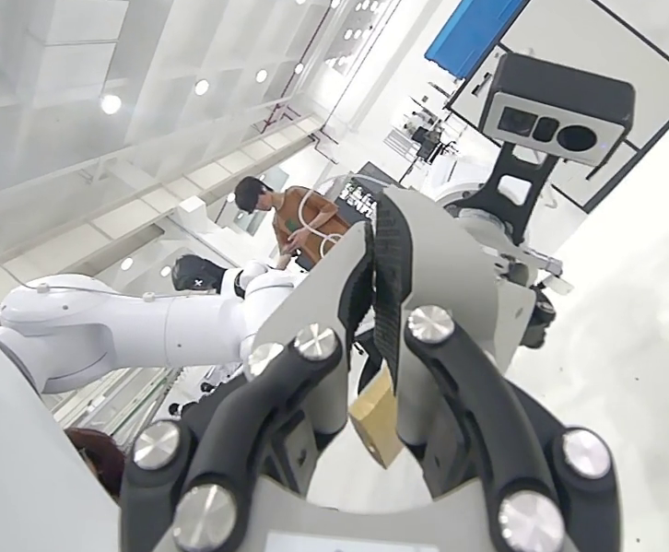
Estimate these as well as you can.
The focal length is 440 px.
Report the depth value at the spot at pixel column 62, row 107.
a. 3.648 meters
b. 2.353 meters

a.

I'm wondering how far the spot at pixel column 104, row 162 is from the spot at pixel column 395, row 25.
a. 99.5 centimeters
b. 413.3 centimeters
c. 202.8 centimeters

b.

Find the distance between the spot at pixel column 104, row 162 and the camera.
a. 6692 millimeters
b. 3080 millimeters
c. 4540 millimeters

c.

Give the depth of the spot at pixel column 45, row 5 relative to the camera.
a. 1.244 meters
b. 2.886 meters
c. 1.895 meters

b.

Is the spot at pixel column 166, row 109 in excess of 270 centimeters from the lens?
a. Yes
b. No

a.

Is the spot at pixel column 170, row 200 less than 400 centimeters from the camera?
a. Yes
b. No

b.

